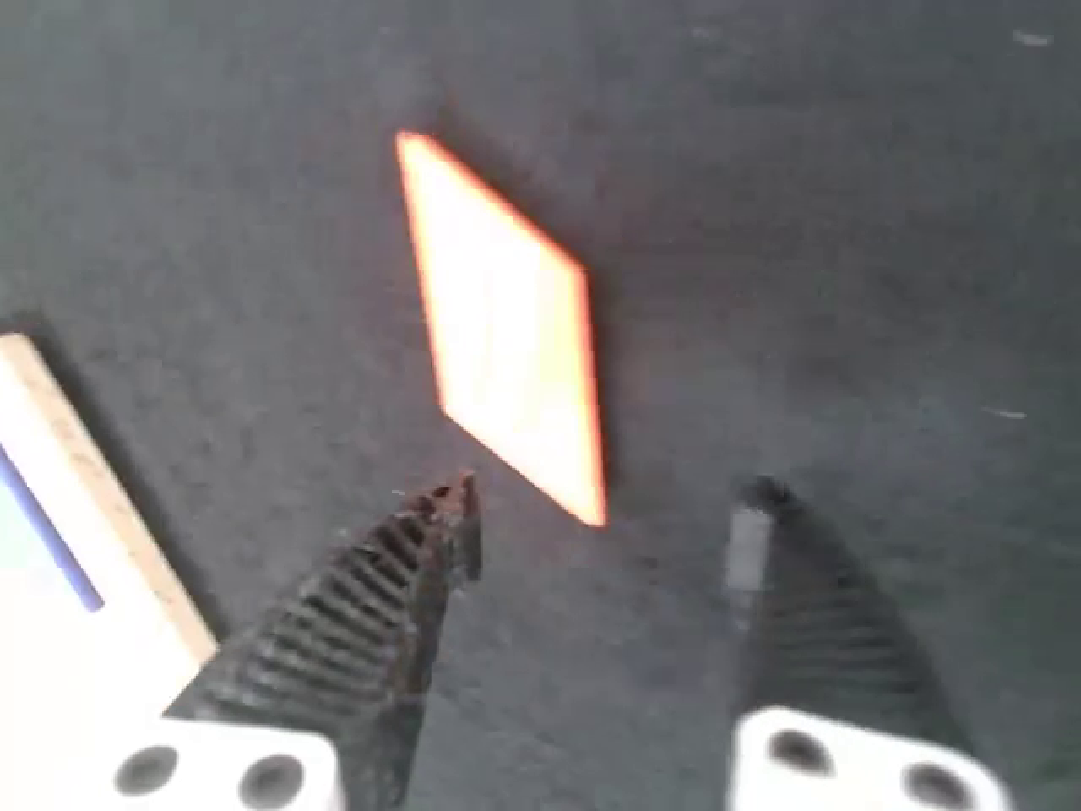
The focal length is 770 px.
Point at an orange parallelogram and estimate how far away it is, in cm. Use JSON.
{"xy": [504, 291], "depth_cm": 13.8}
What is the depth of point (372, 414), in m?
0.152
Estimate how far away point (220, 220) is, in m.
0.142
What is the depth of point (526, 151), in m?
0.132
